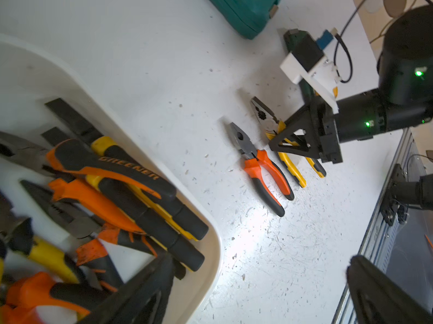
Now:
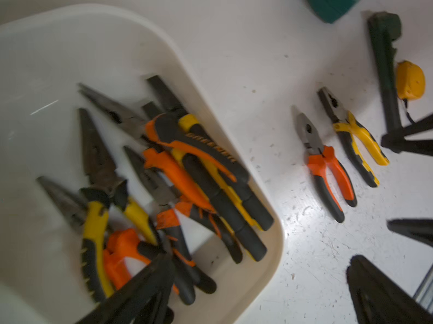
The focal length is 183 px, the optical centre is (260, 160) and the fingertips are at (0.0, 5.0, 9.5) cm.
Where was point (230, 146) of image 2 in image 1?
[151, 164]
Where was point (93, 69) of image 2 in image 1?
out of view
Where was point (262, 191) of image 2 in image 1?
[191, 203]
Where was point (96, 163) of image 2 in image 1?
out of view
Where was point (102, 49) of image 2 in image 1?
out of view
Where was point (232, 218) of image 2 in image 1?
[162, 235]
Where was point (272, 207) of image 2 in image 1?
[204, 216]
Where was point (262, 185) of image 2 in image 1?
[191, 197]
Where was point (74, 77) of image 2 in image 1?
out of view
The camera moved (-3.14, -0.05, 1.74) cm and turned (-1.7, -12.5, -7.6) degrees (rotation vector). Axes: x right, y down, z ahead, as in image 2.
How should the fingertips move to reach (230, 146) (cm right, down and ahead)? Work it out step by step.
In image 1: (151, 164)
Lens distortion: small
Without the rotation = (151, 164) rotated by (1.7, 12.5, 7.6) degrees = (200, 148)
Shift in x = 200 - 230 = -30 px
Pixels from centre = 200 - 260 = -60 px
Depth = (focal length * move right - pixels from centre * move ahead) / shift = (183 * (-3.14) - (-60) * 1.74) / (-30) = (-574.62 - (-104.4)) / (-30) = -470.22 / (-30) = 15.7 cm
Right of the camera = (x - centre x) * depth / focal length = (230 - 260) * 15.7 / 183 = -2.6 cm
Down from the camera = (y - centre y) * depth / focal length = (146 - 160) * 15.7 / 183 = -1.2 cm
Offset = (right, down, depth) - fingertips = (-2.6, -1.2, 15.7) - (0.0, 5.0, 9.5) = (-2.6, -6.2, 6.2) cm
If I closed now, would that point be between the fingertips? no
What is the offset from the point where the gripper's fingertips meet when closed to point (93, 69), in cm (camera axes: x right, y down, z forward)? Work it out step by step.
In image 1: out of view, so can't triangulate
Depth ~ 16.2 cm
Right of the camera ~ -14.8 cm
Down from the camera ~ -7.6 cm
Offset = (right, down, depth) - fingertips = (-14.8, -7.6, 16.2) - (0.0, 5.0, 9.5) = (-14.8, -12.6, 6.7) cm
If I closed now, would that point be between the fingertips? no
